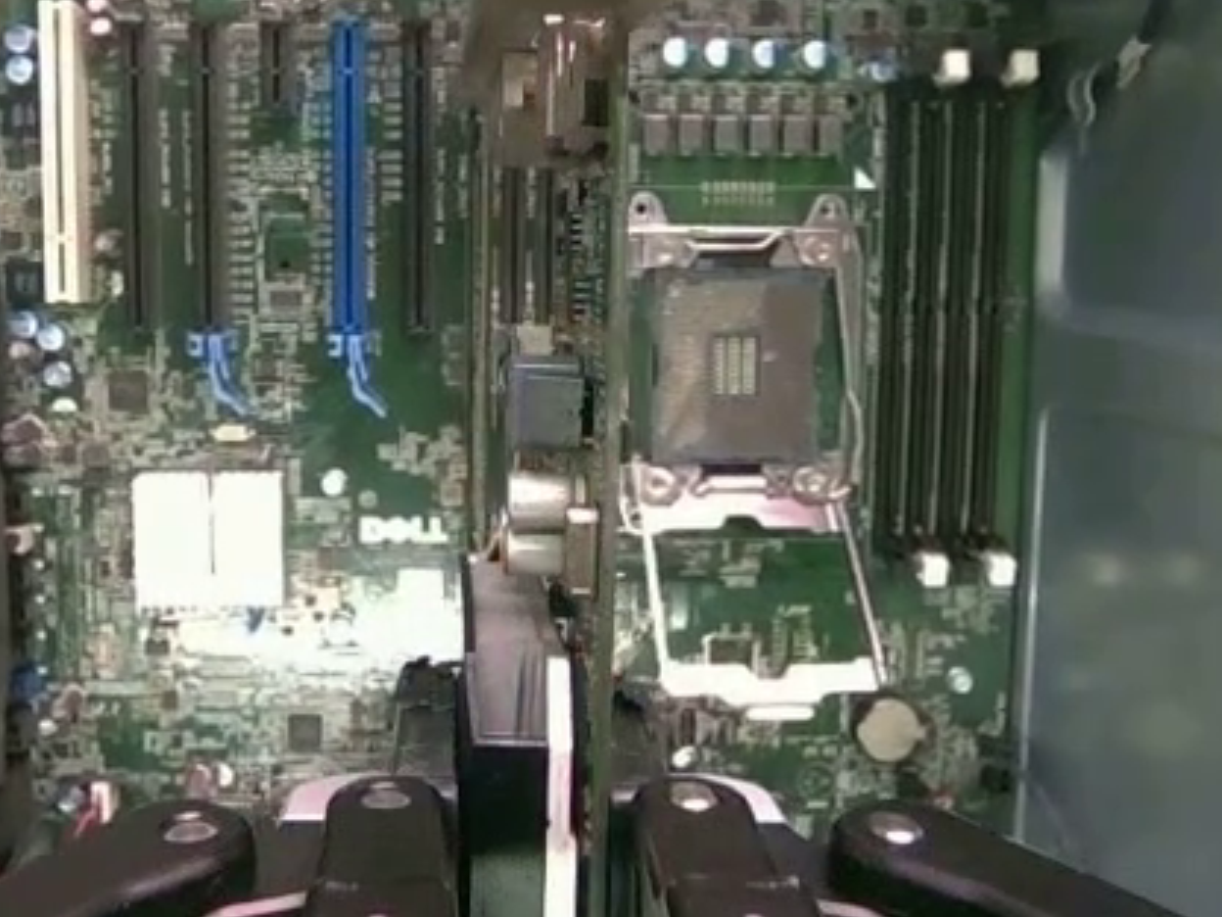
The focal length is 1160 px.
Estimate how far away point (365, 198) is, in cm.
34.1
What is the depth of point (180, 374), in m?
0.345
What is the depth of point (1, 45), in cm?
33.5
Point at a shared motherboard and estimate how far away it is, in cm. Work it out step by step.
Pixel: (318, 365)
Endpoints: (10, 333), (1023, 310)
Size in pixels = sqrt((1023 - 10)^2 + (333 - 310)^2) = 1013 px
Real size ≈ 30.3 cm
Distance = focal length * real size / size in pixels = 1160 * 30.3 / 1013 = 34.7 cm
